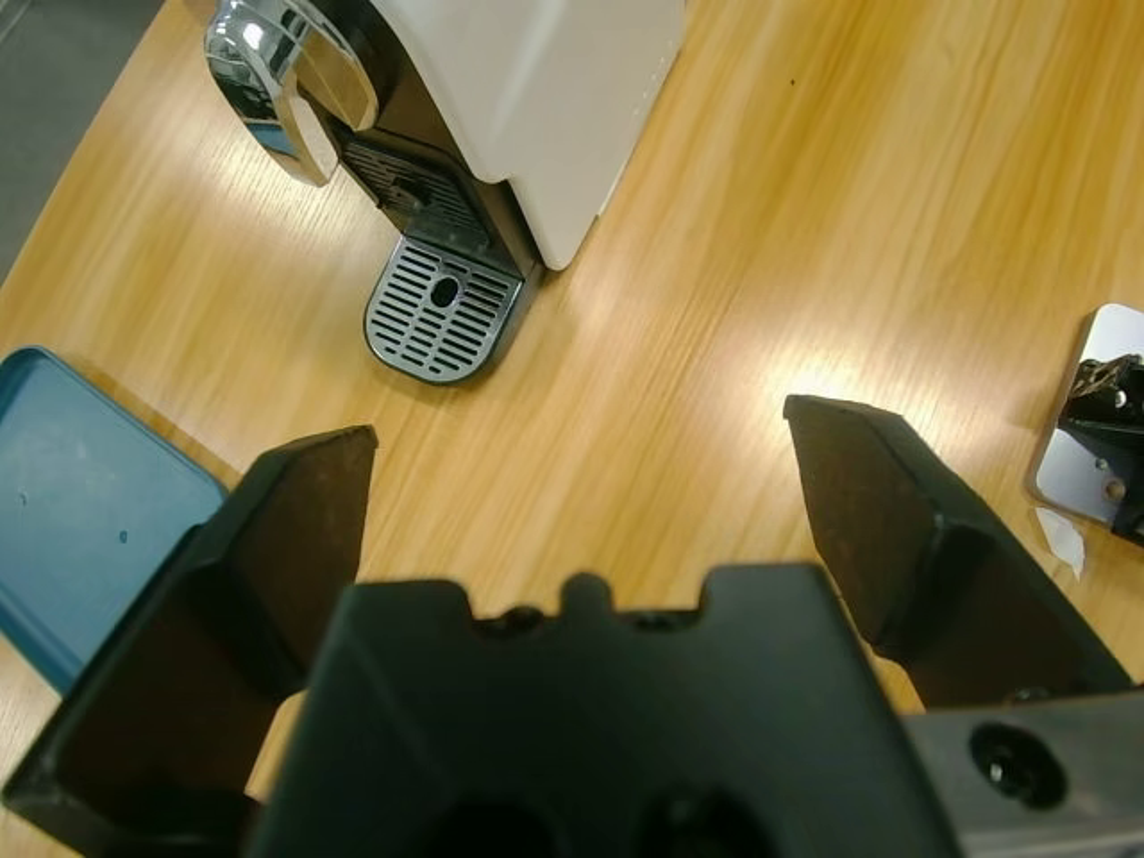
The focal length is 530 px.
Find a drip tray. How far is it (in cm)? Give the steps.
Position in the image: (442, 313)
Edges: (411, 375), (463, 256)
Apparent size = sqrt((463 - 411)**2 + (375 - 256)**2) = 130 px
Real size ~ 7.6 cm
Depth = focal length * real size / apparent size = 530 * 7.6 / 130 = 31.0 cm
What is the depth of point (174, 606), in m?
0.067
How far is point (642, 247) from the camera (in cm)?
32.0
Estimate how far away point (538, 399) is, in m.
0.317
